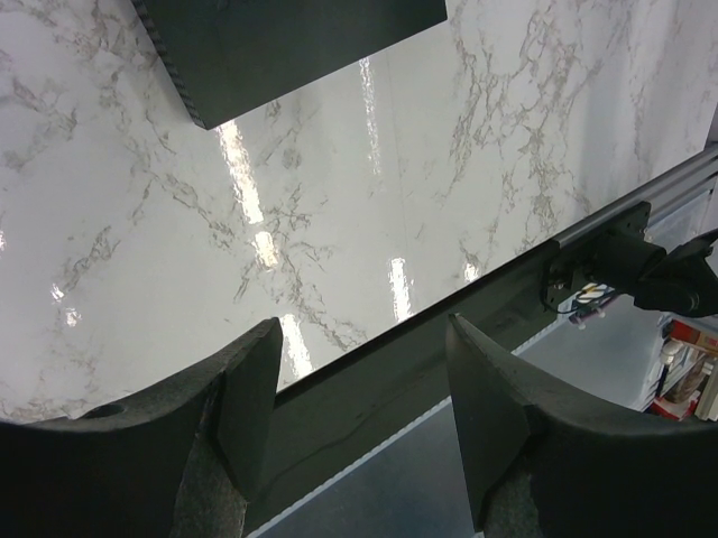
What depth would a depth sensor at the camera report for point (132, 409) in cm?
~7.3 cm
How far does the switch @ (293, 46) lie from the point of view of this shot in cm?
~21.5 cm
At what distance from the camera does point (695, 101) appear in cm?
~52.8 cm
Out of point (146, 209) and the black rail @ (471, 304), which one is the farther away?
the black rail @ (471, 304)
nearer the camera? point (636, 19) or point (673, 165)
point (636, 19)
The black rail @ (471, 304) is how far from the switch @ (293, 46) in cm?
~29.2 cm
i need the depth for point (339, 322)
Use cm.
~34.3 cm
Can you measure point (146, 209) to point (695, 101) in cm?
~62.1 cm
